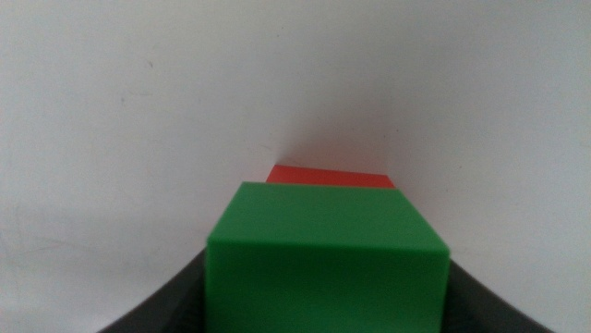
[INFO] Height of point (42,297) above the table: 0.0 centimetres.
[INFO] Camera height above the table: 17.4 centimetres.
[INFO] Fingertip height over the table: 6.2 centimetres.
